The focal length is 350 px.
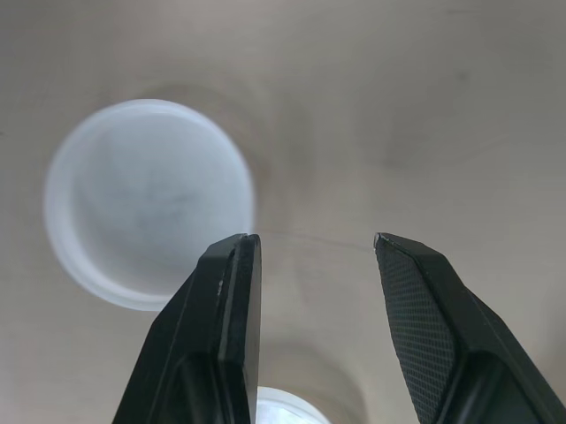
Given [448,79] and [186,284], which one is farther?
[448,79]

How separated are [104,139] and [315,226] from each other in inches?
2.73

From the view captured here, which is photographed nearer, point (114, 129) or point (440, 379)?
point (440, 379)

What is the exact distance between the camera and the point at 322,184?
10.8 cm

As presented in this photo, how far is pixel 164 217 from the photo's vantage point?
105mm

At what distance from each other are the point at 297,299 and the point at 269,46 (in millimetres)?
79

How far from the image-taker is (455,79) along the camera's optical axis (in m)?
0.106

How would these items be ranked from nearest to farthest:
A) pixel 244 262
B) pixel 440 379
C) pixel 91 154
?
pixel 440 379, pixel 244 262, pixel 91 154

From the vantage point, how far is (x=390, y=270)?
0.095m

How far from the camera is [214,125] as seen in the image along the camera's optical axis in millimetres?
106

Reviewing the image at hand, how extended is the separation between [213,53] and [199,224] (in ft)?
0.178

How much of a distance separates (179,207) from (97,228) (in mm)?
25

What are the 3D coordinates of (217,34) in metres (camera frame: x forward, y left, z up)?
(0.110, 0.022, 0.057)

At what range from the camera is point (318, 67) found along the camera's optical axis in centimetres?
10.9

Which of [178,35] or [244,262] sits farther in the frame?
[178,35]

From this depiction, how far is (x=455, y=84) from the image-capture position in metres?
0.106

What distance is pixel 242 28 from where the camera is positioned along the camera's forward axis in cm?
11.0

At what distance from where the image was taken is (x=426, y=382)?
0.068 m

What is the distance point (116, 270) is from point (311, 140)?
71 millimetres

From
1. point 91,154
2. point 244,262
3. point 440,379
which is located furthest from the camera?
point 91,154

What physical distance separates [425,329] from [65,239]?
0.101 meters

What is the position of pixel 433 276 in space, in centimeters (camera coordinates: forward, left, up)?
(7.0, -3.0, -1.3)

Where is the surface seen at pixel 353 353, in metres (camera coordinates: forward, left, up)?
(0.104, -0.020, -0.042)
